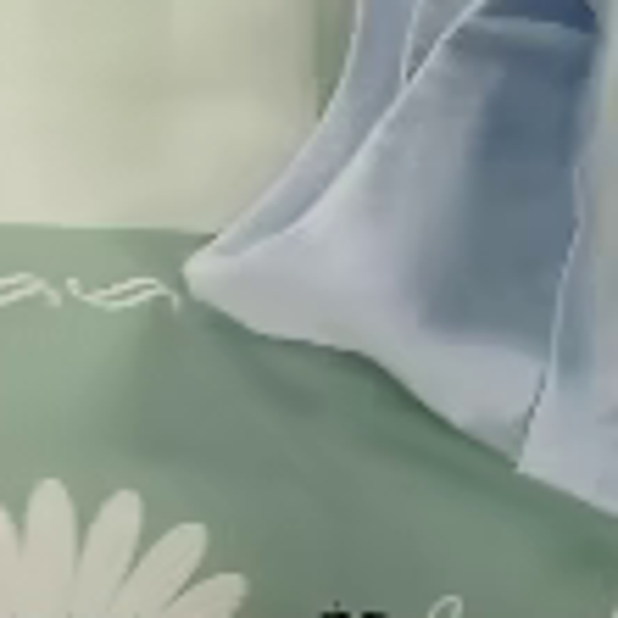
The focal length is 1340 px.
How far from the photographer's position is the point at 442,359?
16.02 inches

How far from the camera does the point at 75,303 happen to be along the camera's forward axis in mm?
387

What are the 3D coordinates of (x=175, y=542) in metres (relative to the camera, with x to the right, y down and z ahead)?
(-0.038, 0.067, 0.381)

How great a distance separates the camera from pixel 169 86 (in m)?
0.409

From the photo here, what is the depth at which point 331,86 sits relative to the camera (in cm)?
42.5

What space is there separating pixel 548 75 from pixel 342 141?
6.6 cm

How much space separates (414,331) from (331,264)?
0.032 metres

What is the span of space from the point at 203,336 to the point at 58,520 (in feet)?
0.224

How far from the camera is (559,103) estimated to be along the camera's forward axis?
41.2cm

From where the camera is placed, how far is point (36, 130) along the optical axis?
1.290 ft

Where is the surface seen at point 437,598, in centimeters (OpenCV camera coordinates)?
(3.9, 8.8, 40.2)

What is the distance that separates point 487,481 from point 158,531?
0.106 m

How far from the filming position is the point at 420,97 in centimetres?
41.3

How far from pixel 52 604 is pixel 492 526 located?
13.7 cm

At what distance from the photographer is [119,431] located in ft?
1.256

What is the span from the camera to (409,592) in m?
0.400

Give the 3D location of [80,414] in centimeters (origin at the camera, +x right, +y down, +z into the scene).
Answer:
(-6.4, 3.0, 38.0)

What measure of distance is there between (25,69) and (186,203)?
0.058m
